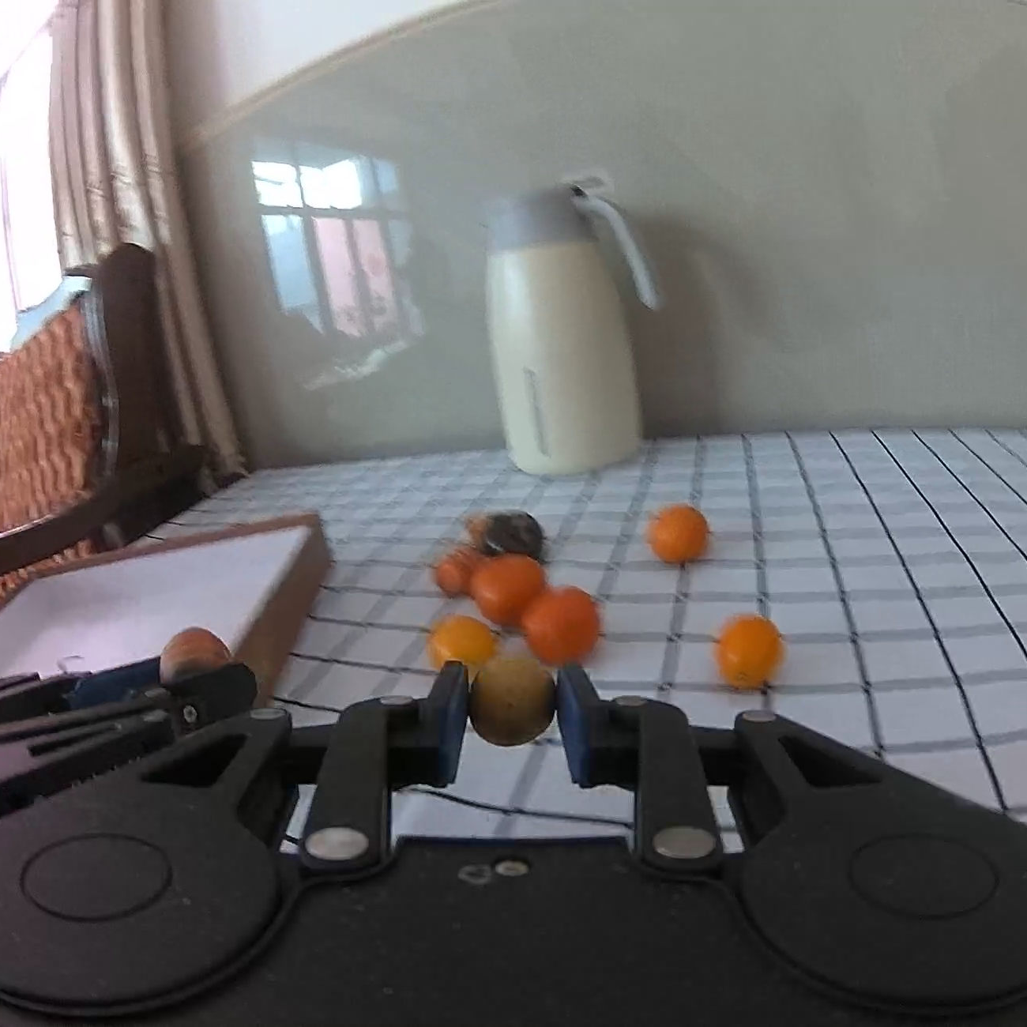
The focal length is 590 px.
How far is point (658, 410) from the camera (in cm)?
62.2
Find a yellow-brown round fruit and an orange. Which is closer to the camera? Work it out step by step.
Yellow-brown round fruit: at (511, 693), depth ≈ 12.0 cm
Orange: at (678, 532), depth ≈ 34.6 cm
Comparison: 12.0 < 34.6
Closer: yellow-brown round fruit
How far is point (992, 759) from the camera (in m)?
0.159
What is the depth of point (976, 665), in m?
0.208
